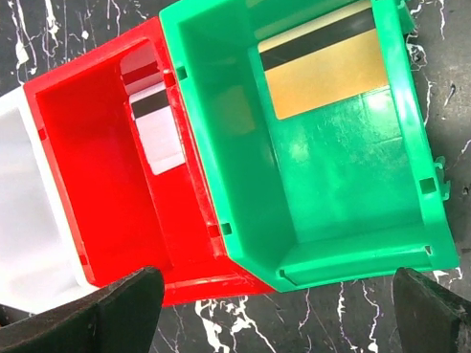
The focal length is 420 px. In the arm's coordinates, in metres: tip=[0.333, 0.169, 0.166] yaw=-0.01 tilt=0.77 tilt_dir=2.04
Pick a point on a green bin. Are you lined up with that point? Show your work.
Green bin: at (327, 185)
Spot straight below the gripper: (371, 211)
Offset right in the image ≈ -0.030 m
Offset up in the image ≈ 0.017 m
Image right, in the arm's axes = (cos(yaw), sin(yaw)) = (cos(-0.01), sin(-0.01)) = (1.000, -0.010)
Image up, in the arm's axes = (-sin(yaw), cos(yaw)) = (0.010, 1.000)
Move = offset right * image right + offset up * image up = -0.030 * (1.000, -0.010) + 0.017 * (0.010, 1.000) = (-0.030, 0.017) m
Goal = tip + move = (0.333, 0.169) + (-0.030, 0.017) = (0.303, 0.186) m
Length of the move = sqrt((-0.030)^2 + 0.017^2) = 0.034 m
Lined up (within 0.02 m)? 0.034 >= 0.02, so no
